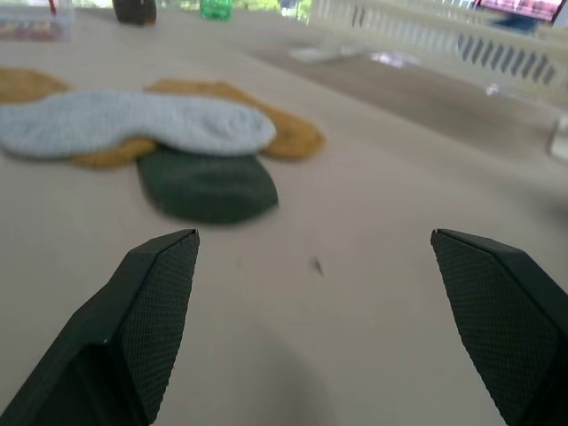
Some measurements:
**What's farther from the viewpoint: pixel (199, 94) or pixel (110, 319)? Tell me briefly.**
The more distant is pixel (199, 94).

**What distance separates pixel (242, 223) from pixel (15, 113)? In metres, please. Tell me briefly.**
About 0.167 meters apart.

**Depth reading at pixel (401, 161)? In metres, please. Tell me briefly.**
The camera is 0.273 meters from pixel (401, 161).

**Estimate the real-world distance between pixel (110, 319) and pixel (401, 161). In metres, please. Tell me briefly.**
That's roughly 0.252 meters.

**How far does the camera sit from pixel (134, 311)? In metres, please. Tell me briefly.**
Maybe 0.063 meters.

**How far does the camera sit from pixel (80, 130)? In metres, please. Tell me briefly.**
Maybe 0.202 meters.

